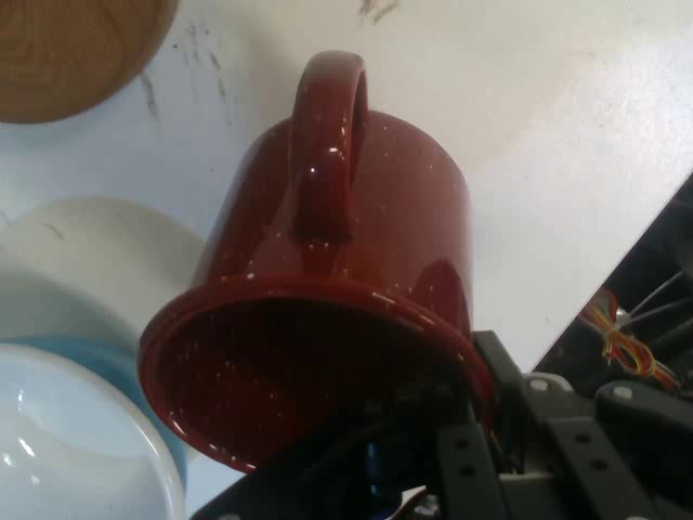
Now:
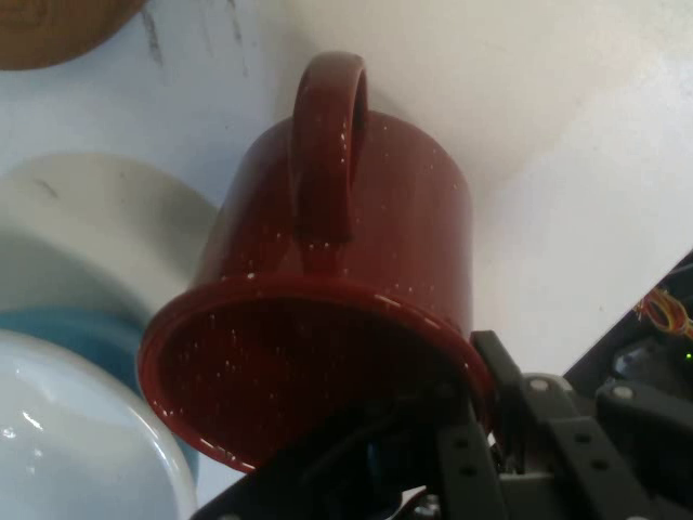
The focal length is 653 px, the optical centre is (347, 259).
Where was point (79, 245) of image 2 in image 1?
[81, 281]
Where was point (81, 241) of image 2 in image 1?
[83, 277]
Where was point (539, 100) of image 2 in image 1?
[476, 137]
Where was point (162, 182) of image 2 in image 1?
[156, 220]
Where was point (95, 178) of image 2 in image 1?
[97, 219]
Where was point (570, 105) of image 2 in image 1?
[501, 140]
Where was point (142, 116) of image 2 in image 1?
[139, 163]
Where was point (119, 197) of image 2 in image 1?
[118, 236]
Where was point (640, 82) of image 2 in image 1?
[558, 119]
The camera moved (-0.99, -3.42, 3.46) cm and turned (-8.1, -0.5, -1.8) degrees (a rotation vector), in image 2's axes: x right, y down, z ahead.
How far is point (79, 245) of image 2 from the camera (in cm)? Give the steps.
In image 1: (81, 281)
Lens distortion: small
Corrected for the turn = (81, 281) rotated by (8.1, 0.5, 1.8) degrees = (87, 180)
Shift in y = 180 − 245 = -65 px
Pixels from centre = 180 − 259 = -79 px
Depth = (focal length × move down − pixels from centre × move ahead) ÷ shift = (653 × (-3.42) − (-79) × 3.46) ÷ (-65) = (-2233.26 − (-273.34)) ÷ (-65) = -1959.92 ÷ (-65) = 30.2 cm
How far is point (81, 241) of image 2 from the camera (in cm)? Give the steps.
In image 1: (83, 277)
Lens distortion: small
Corrected for the turn = (83, 277) rotated by (8.1, 0.5, 1.8) degrees = (89, 176)
Shift in y = 176 − 241 = -65 px
Pixels from centre = 176 − 259 = -83 px
Depth = (focal length × move down − pixels from centre × move ahead) ÷ shift = (653 × (-3.42) − (-83) × 3.46) ÷ (-65) = (-2233.26 − (-287.18)) ÷ (-65) = -1946.08 ÷ (-65) = 29.9 cm
